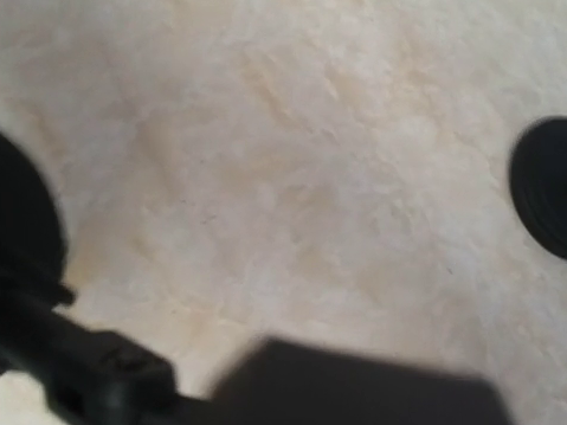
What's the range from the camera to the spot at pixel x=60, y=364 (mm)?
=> 116 mm
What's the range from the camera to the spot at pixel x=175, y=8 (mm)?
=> 408 mm
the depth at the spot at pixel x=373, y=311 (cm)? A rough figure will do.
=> 37 cm
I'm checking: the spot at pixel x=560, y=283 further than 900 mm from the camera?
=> Nope
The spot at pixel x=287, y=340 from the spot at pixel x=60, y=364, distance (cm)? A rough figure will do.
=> 25 cm
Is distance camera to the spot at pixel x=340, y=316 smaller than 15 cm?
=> Nope
